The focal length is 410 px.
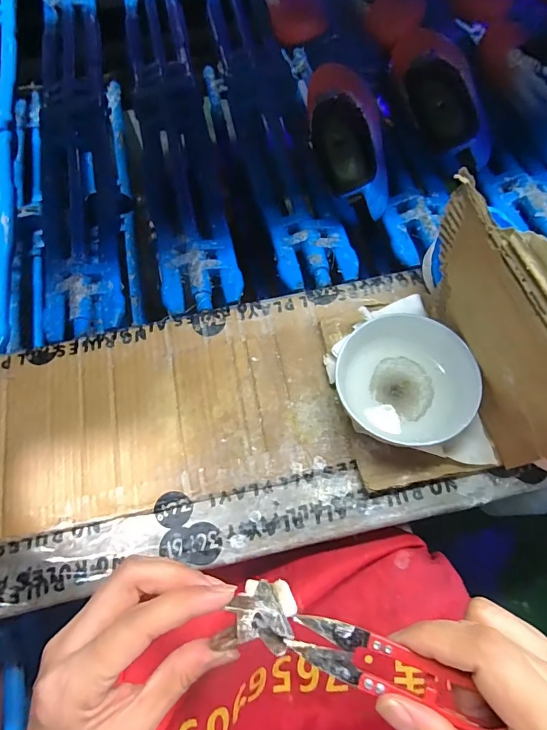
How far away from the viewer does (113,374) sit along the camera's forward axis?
0.406 m

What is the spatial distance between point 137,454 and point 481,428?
12.10 inches

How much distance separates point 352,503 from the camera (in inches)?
14.04

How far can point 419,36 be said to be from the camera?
0.606 metres

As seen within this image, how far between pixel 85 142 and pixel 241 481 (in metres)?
0.536

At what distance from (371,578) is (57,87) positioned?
783 millimetres

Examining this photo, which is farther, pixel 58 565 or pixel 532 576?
pixel 532 576

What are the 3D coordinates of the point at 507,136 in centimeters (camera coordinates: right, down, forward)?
(32.3, -31.5, 57.3)

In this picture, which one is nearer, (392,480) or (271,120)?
(392,480)

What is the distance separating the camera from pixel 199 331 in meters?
0.419

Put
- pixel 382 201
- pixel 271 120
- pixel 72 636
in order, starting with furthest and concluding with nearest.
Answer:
1. pixel 271 120
2. pixel 382 201
3. pixel 72 636

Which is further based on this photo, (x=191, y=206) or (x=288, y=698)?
(x=191, y=206)

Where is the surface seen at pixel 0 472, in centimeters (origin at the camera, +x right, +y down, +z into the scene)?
(-24.8, 9.8, 37.5)

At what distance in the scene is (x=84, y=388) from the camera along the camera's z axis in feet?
1.319

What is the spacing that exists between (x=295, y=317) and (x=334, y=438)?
0.425ft

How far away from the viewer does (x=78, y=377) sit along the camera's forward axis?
0.407 m

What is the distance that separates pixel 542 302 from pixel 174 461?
0.302 metres

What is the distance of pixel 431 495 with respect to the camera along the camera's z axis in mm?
358

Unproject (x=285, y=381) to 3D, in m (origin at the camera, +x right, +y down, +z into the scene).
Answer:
(0.011, 0.016, 0.396)

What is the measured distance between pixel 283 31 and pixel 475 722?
81.7cm

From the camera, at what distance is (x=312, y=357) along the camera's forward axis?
0.404 metres

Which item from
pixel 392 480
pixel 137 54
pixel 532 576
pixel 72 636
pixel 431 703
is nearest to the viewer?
pixel 431 703

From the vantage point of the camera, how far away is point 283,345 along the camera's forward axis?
412 millimetres
